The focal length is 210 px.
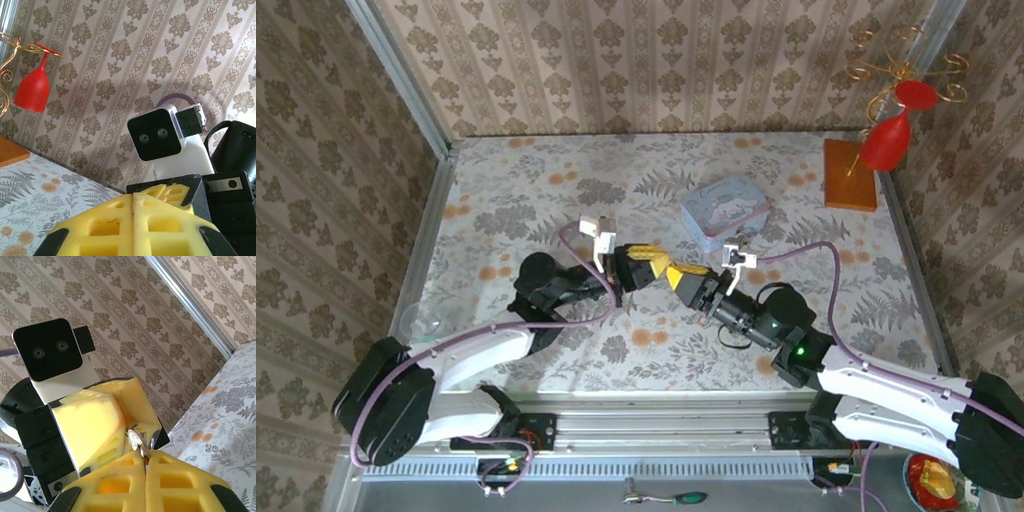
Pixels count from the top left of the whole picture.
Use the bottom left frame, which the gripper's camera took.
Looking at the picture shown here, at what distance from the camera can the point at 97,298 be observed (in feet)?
2.424

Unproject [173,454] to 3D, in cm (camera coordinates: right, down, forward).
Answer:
(12.8, 19.9, 58.4)

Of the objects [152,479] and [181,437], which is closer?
[152,479]

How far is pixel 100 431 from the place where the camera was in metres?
0.094

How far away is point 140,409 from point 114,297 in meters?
0.730

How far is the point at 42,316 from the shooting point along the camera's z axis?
69.0 centimetres

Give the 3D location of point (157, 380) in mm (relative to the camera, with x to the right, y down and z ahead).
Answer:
(111, -13, 784)

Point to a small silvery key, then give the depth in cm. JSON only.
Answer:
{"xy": [139, 443], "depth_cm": 8.6}

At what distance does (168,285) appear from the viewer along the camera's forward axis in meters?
0.807

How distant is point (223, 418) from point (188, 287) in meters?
0.534

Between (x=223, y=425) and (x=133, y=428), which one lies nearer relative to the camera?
(x=133, y=428)

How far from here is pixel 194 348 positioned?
0.830 meters

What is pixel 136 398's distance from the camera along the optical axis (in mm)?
105

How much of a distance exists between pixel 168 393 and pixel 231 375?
0.235 m

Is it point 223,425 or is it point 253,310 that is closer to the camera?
point 223,425

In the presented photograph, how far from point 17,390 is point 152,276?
741 mm

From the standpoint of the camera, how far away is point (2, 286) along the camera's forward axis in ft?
2.179

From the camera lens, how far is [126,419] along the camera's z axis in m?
0.092
